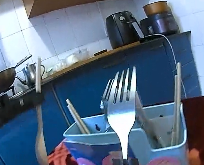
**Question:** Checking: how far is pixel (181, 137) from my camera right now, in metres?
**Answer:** 0.229

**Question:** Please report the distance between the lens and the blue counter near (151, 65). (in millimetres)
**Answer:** 1128

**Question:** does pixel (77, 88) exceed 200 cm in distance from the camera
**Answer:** Nope.

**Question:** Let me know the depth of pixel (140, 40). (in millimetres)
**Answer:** 1235

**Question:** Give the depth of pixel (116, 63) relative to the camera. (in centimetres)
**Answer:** 98.3

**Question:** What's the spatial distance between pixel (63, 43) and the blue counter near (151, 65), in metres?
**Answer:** 0.710

